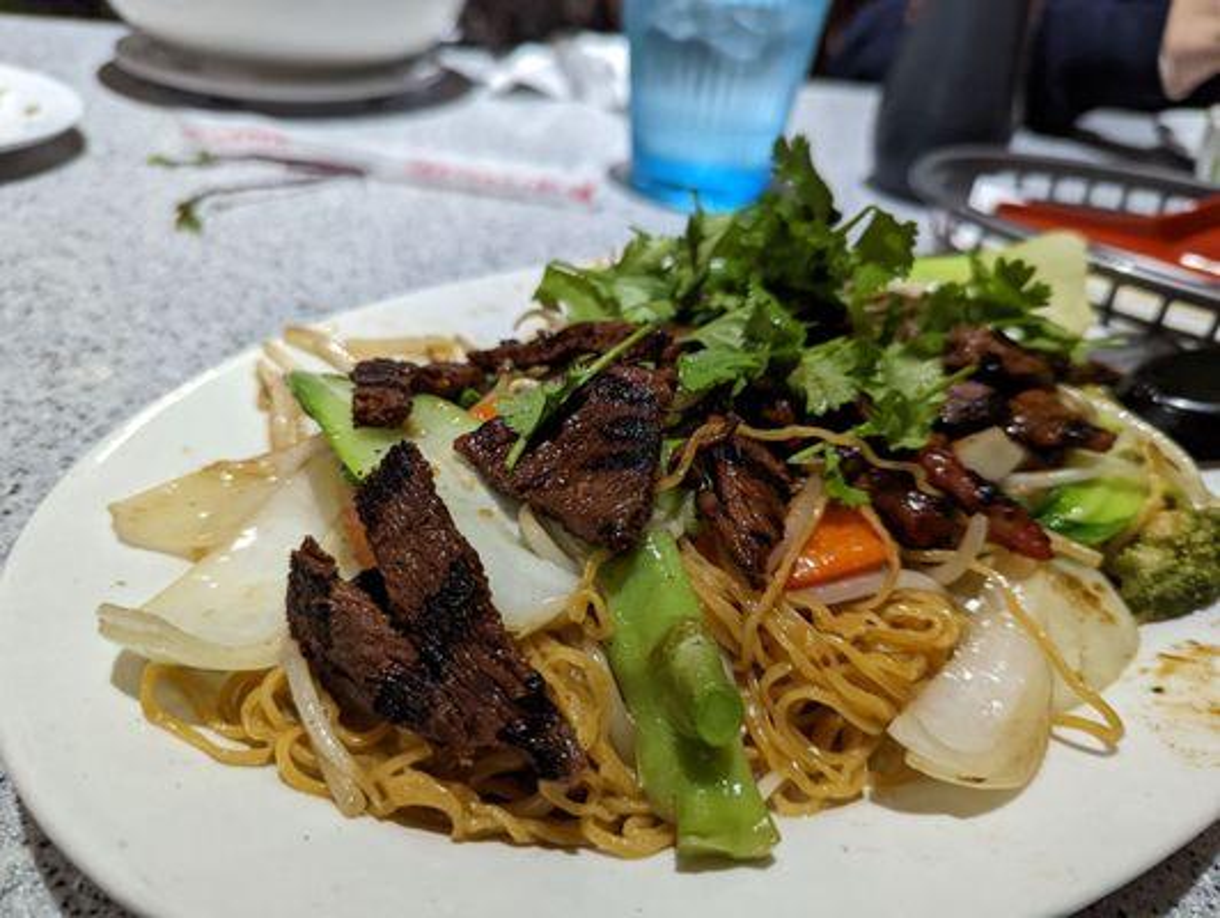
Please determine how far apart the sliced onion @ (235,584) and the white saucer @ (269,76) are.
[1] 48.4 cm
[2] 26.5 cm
1

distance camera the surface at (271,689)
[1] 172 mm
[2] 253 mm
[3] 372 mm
3

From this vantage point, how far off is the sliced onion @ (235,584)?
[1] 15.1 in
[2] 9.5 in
1

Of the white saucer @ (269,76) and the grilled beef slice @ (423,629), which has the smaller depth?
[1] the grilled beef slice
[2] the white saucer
1

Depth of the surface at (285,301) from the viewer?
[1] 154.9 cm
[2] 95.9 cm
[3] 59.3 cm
3

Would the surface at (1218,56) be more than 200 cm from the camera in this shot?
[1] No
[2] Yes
1

